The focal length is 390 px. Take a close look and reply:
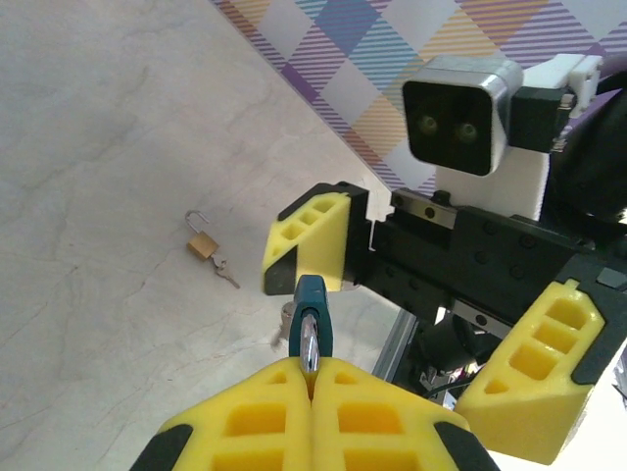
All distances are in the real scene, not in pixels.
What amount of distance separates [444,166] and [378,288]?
0.084 meters

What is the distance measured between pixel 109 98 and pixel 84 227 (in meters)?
0.173

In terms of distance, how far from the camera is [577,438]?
1.992 ft

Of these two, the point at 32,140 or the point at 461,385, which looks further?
the point at 461,385

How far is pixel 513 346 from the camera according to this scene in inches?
4.73

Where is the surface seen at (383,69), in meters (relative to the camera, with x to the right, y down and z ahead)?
(0.133, -0.293, 0.671)

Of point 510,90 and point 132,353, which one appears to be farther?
point 132,353

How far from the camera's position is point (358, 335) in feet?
1.488

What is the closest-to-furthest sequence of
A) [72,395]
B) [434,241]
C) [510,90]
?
1. [510,90]
2. [434,241]
3. [72,395]

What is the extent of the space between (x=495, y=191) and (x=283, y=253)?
10.3cm

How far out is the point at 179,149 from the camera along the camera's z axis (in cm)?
44.6

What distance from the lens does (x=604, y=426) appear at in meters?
0.680

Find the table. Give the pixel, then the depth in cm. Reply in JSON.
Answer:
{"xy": [88, 147], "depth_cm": 37.8}

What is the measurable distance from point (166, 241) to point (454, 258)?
279 millimetres

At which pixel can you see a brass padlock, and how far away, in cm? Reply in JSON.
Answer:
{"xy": [202, 245], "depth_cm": 38.4}

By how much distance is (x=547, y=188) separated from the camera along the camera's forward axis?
215 mm

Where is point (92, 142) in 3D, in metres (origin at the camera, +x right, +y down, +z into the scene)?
(-0.217, -0.095, 0.384)

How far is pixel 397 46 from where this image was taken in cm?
64.5

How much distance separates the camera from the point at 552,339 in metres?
0.122
